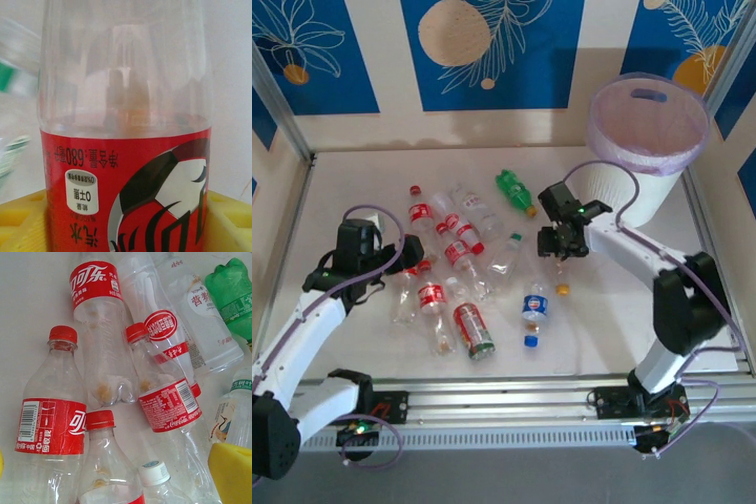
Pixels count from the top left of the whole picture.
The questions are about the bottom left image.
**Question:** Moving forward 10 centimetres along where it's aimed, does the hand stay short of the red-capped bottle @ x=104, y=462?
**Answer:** no

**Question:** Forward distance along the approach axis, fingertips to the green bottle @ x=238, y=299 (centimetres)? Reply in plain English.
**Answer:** Measured along the approach axis, the fingertips are short of the green bottle @ x=238, y=299 by 28.8 centimetres.

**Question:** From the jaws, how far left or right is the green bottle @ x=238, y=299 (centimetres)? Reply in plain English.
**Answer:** In the left-right direction, the green bottle @ x=238, y=299 is displaced from the claw by 21.9 centimetres to the right.

